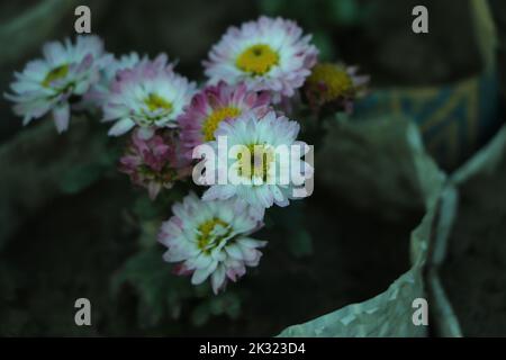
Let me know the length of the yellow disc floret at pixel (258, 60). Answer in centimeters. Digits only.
1.8
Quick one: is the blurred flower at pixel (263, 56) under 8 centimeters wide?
Yes.
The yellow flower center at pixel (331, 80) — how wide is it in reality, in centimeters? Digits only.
1.9
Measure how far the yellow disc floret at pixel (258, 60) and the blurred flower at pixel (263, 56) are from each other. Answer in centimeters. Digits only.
0.3
